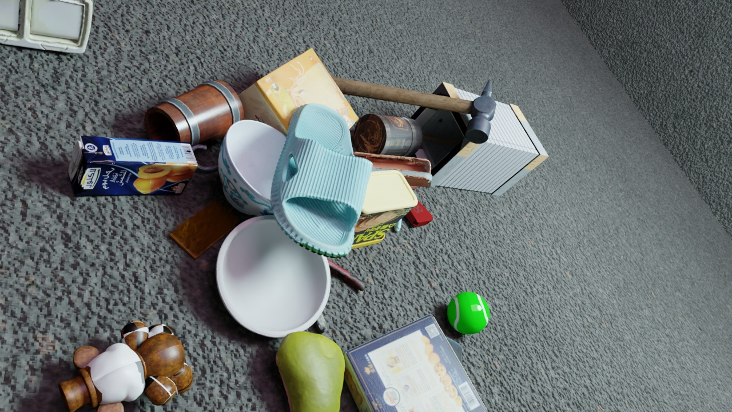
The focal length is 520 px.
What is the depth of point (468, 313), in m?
0.787
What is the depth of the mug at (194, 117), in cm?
71.7
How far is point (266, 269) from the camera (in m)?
0.626
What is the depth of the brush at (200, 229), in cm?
67.7
